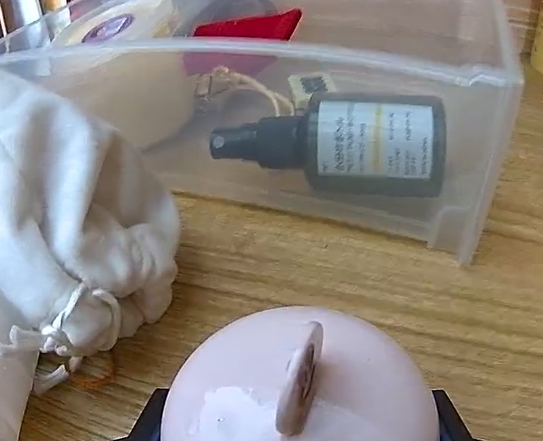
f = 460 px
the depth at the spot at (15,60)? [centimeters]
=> The camera is 18.2 centimeters from the spot at (15,60).
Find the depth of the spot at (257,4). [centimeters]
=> The camera is 28.7 centimeters from the spot at (257,4).
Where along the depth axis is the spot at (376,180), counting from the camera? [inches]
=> 6.4 inches.
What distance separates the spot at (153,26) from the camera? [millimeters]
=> The spot at (153,26) sits about 196 millimeters away.
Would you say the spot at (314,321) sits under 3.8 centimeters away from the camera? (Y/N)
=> N.
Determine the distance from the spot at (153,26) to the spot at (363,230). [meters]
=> ~0.132 meters
